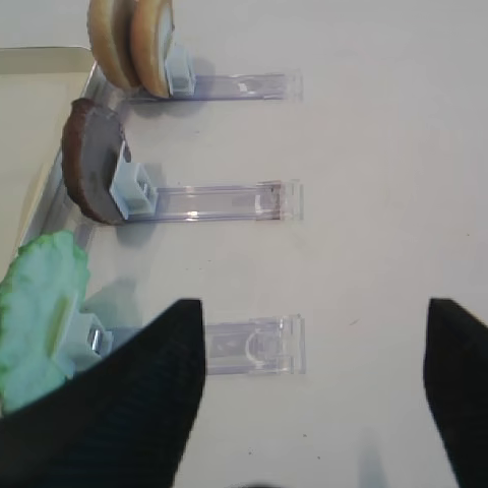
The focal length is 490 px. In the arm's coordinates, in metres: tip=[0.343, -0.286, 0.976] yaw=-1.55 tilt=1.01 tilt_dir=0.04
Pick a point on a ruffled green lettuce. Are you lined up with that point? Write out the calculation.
Ruffled green lettuce: at (34, 316)
Where the gripper would land if lowered straight down: (324, 481)
Gap right in the image ≈ -0.152 m
Gap up in the image ≈ 0.067 m
Image right, in the arm's axes = (cos(yaw), sin(yaw)) = (cos(-1.55), sin(-1.55)) = (0.021, -1.000)
Image up, in the arm's axes = (-sin(yaw), cos(yaw)) = (1.000, 0.021)
Move = gap right × image right + gap up × image up = -0.152 × (0.021, -1.000) + 0.067 × (1.000, 0.021) = (0.064, 0.153) m
Goal = tip + move = (0.343, -0.286) + (0.064, 0.153) = (0.407, -0.133) m
Length of the move = √(0.064² + 0.153²) = 0.166 m
Lined up (within 0.02 m)? 0.166 ≥ 0.02, so no
